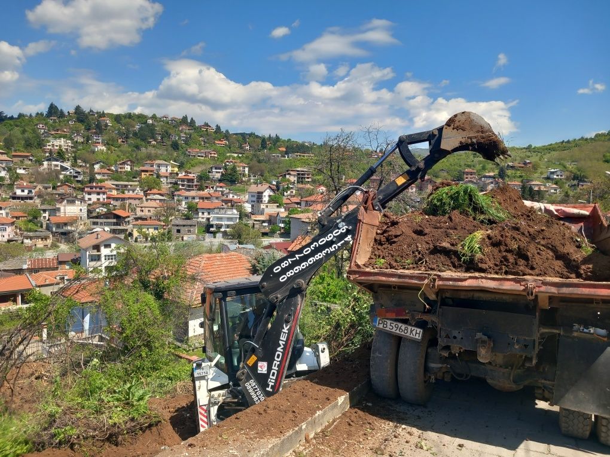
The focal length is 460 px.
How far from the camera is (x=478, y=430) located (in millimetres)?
4797

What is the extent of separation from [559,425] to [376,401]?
1892mm

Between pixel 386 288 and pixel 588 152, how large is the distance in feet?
220

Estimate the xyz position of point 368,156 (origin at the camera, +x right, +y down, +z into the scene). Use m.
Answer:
(2.10, -2.39, 15.34)

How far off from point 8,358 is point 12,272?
44.0m

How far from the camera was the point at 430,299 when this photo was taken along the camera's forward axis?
4.82 metres

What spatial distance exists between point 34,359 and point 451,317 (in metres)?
8.87

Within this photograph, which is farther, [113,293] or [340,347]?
[113,293]

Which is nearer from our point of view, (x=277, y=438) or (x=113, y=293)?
(x=277, y=438)

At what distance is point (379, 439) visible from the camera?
179 inches

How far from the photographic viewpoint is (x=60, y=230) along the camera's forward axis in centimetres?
7431

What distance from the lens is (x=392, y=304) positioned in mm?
5074

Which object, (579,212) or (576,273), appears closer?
(576,273)

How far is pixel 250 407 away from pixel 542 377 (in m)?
2.94

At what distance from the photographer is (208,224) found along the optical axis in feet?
262

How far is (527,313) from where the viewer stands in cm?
432

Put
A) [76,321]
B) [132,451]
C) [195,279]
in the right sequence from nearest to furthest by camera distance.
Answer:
[132,451] → [76,321] → [195,279]

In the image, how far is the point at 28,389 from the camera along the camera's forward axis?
8.48 m

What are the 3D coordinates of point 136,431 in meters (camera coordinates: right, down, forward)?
(-2.19, 2.65, 6.05)

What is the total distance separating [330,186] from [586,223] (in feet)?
31.0

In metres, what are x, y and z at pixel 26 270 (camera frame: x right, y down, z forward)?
(-27.31, 4.16, 45.50)

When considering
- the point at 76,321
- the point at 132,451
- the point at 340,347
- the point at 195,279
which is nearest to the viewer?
the point at 132,451

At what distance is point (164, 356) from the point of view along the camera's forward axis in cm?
1292
